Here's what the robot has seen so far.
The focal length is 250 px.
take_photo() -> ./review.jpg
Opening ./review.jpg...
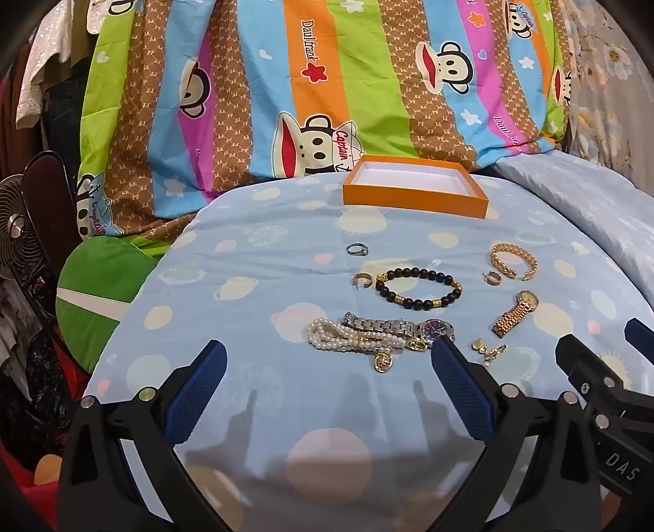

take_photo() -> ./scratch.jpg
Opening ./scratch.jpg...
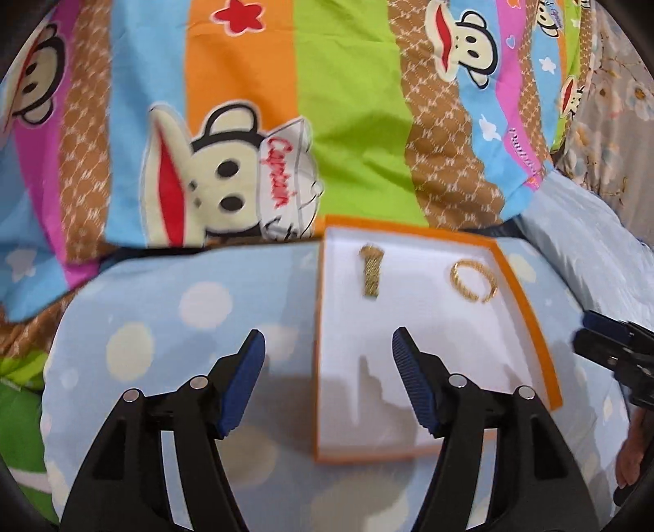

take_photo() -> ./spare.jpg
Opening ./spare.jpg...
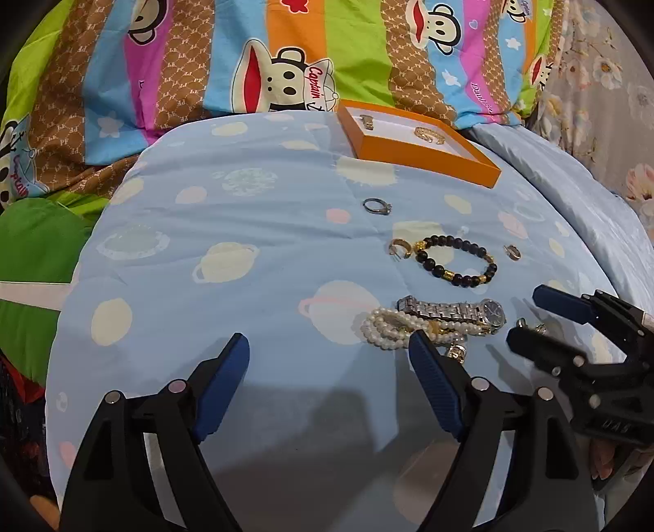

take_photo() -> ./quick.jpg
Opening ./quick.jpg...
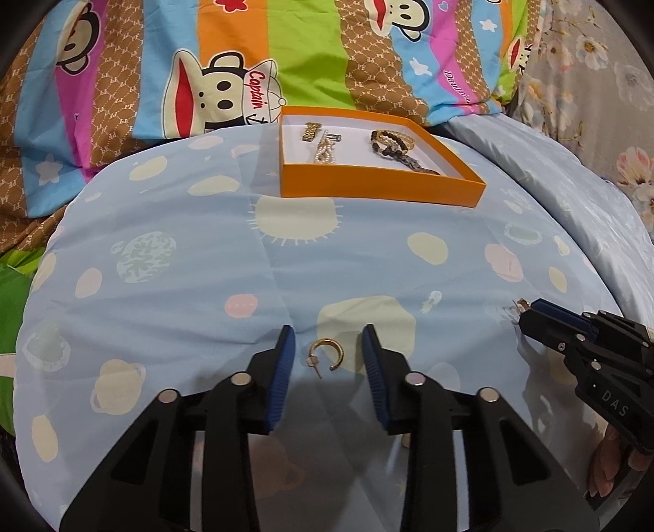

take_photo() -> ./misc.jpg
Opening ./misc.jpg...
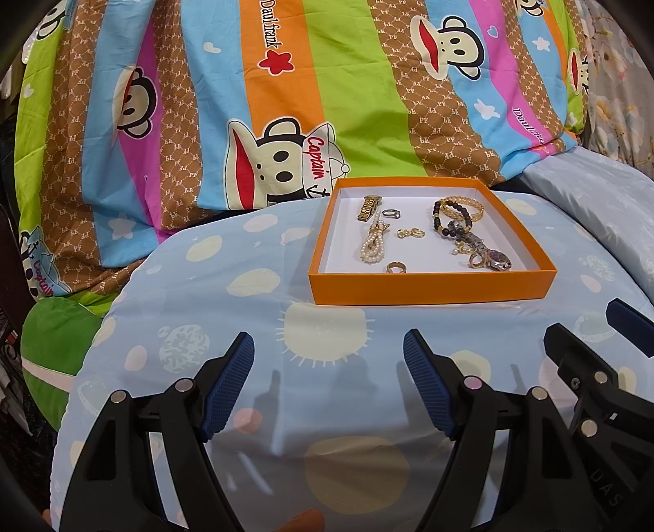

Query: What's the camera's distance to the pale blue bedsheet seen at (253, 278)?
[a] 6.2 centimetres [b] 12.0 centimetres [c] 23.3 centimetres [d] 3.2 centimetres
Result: c
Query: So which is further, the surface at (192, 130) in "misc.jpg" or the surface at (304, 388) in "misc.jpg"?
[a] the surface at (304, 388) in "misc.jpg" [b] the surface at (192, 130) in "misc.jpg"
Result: b
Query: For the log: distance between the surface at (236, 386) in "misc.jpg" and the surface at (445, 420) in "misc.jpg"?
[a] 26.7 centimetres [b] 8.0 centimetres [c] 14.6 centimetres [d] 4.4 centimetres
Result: b
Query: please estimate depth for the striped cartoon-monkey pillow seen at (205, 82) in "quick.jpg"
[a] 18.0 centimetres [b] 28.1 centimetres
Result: b
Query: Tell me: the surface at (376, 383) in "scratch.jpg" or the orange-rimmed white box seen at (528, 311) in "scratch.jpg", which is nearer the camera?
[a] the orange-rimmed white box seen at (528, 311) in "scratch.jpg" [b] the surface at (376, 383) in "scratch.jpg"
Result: b
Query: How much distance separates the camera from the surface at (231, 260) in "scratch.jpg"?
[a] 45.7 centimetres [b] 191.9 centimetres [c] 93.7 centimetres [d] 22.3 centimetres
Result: d
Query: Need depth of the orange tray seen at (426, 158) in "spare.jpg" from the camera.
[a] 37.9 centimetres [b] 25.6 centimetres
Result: b
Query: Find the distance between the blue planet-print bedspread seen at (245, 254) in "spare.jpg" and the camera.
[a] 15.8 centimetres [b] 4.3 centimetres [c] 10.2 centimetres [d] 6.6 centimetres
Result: a
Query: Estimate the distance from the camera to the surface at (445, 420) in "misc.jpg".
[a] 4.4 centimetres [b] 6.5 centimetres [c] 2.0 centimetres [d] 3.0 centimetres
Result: b
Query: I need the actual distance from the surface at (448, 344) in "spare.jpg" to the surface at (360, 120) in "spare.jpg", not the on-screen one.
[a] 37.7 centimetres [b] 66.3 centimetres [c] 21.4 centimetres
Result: a
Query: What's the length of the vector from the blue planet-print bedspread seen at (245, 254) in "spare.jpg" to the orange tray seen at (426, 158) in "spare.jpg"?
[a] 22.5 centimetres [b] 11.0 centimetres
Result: a
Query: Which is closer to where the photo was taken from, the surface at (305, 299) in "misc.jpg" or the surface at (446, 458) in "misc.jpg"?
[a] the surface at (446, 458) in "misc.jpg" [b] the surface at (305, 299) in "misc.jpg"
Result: a
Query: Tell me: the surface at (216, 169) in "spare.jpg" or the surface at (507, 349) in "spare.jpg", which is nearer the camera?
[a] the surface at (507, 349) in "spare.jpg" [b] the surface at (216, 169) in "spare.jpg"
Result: a
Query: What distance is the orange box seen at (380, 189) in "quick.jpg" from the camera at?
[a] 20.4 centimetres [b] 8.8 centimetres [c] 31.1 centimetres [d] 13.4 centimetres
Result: a
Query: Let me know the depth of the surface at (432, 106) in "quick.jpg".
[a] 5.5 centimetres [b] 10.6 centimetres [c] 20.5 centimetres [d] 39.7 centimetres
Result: d
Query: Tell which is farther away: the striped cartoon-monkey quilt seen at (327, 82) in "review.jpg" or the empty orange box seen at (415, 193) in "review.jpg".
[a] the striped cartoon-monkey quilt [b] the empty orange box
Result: a
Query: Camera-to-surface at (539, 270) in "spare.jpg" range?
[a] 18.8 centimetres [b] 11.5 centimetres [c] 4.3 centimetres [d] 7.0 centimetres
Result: a
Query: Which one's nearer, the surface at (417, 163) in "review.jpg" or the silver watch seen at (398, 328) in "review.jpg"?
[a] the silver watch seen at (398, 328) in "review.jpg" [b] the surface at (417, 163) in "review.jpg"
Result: a
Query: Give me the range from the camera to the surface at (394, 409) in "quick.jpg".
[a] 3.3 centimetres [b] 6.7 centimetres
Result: b
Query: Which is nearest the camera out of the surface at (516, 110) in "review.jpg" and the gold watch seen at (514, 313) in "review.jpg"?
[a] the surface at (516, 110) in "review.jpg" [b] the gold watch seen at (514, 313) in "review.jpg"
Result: b
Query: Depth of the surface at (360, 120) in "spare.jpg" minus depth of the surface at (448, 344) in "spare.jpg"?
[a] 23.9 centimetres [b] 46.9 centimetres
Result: a
